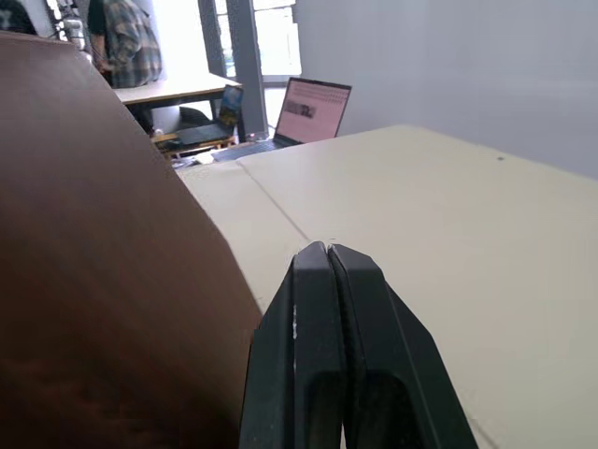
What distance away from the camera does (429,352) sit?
2.49 inches

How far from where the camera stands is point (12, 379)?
5.5 centimetres

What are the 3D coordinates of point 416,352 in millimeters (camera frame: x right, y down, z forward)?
(20, 22, 63)

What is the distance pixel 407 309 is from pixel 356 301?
1.0 centimetres

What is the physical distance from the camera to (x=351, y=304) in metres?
0.068

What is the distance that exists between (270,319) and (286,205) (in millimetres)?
421

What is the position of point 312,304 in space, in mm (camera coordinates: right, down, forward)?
(3, 15, 67)

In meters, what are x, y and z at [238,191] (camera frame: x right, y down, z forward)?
(-0.090, -0.049, 0.548)

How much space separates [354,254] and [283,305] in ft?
0.074

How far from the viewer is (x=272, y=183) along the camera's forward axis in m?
0.560

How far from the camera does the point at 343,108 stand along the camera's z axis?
101.9 cm

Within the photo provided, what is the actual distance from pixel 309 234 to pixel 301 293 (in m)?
0.344

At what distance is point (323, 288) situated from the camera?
70mm

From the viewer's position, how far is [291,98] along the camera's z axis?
118.6 centimetres

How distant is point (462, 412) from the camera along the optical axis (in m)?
0.057

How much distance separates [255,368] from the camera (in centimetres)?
6.2
